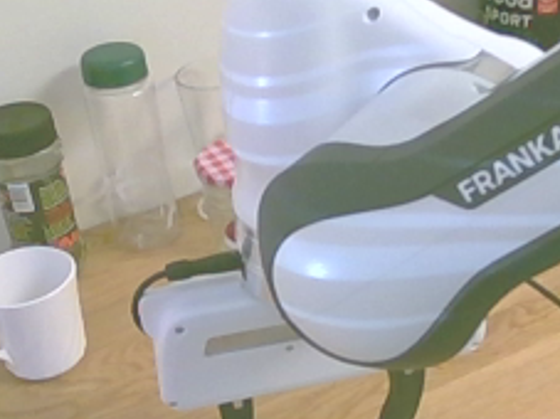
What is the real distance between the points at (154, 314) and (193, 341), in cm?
2.7
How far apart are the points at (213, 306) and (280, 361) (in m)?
0.058
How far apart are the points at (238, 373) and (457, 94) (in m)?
0.231
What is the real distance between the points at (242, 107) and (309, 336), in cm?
12.8
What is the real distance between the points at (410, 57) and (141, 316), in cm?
21.3
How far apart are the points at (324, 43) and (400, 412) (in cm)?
27.6
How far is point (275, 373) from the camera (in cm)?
56.5
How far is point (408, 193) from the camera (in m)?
0.334
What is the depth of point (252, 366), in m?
0.558
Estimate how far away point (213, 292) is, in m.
0.534
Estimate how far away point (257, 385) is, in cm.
56.8
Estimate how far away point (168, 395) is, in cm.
55.7
